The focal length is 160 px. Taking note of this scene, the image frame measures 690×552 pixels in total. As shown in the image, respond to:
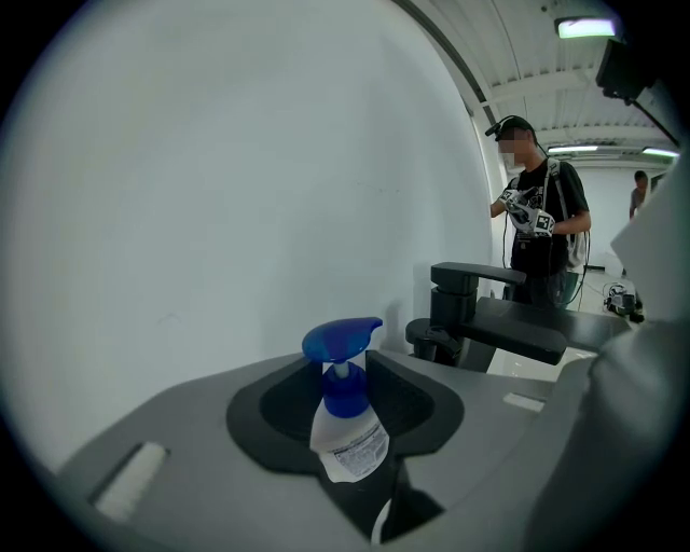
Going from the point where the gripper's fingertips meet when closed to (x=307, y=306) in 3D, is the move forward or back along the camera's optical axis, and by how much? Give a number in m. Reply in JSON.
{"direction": "forward", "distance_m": 0.024}

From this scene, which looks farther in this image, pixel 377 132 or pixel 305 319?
pixel 377 132

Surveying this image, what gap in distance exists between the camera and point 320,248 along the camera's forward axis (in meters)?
0.136

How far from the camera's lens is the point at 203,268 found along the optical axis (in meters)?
0.088

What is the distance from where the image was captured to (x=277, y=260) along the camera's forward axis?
0.117 meters

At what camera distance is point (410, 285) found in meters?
0.214

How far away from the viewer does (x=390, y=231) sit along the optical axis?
18.4 cm

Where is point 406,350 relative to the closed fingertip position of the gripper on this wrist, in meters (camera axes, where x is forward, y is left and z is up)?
(0.118, -0.086, -0.064)

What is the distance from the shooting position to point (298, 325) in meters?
0.130

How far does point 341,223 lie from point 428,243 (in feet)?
0.527

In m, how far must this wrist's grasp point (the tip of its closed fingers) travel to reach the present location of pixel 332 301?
0.051

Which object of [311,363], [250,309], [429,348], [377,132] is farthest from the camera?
[377,132]

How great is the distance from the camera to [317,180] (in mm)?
128

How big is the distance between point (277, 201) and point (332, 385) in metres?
0.136

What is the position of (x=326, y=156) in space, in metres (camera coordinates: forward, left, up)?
(0.129, 0.018, 0.108)

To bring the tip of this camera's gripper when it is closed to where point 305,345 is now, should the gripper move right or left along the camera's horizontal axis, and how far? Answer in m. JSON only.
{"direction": "left", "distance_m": 0.032}

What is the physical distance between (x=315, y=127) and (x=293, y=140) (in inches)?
1.15

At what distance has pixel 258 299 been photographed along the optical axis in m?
0.111

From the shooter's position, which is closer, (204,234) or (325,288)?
(204,234)

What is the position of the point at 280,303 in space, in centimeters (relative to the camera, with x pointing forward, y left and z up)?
(12.0, 5.0, -2.2)

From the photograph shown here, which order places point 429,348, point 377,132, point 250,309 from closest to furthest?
point 250,309 < point 429,348 < point 377,132

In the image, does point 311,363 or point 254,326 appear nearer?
point 311,363

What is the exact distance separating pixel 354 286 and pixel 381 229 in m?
0.071

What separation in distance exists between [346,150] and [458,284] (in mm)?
181

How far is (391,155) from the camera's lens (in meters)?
0.177

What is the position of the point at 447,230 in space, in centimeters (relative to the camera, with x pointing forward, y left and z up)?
(27.8, -19.7, 8.6)

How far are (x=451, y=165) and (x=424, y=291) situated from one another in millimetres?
305
